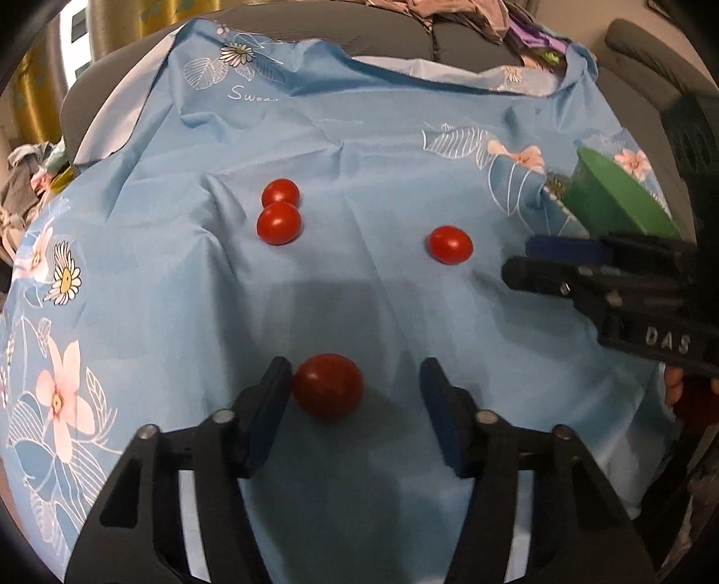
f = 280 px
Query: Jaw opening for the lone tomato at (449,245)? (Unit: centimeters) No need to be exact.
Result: 3
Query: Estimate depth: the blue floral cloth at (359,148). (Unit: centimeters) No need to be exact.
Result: 21
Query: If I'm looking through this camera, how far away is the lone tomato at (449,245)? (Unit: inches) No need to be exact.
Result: 7
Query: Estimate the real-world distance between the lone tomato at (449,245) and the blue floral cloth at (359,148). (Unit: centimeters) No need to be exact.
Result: 12
